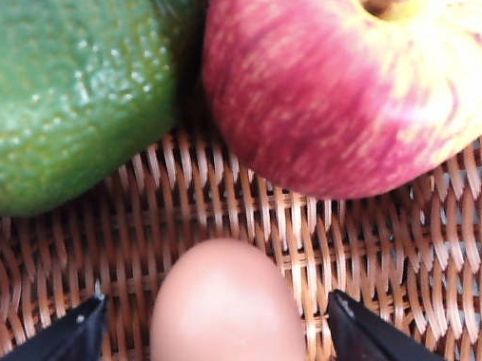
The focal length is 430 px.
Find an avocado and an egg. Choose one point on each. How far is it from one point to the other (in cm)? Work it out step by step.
Avocado: pixel (48, 77), depth ~ 8.9 cm
Egg: pixel (227, 339), depth ~ 10.7 cm
Gap in the image plane ~ 7.0 cm
Depth gap = 10.7 - 8.9 = 1.8 cm
Distance = sqrt(gap in the image plane**2 + depth gap**2) = sqrt(7.0**2 + 1.8**2) = 7.2 cm
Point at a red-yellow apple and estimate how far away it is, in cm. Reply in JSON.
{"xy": [348, 82], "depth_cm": 7.6}
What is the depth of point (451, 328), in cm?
13.5
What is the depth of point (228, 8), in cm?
8.5
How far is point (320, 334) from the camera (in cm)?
14.8
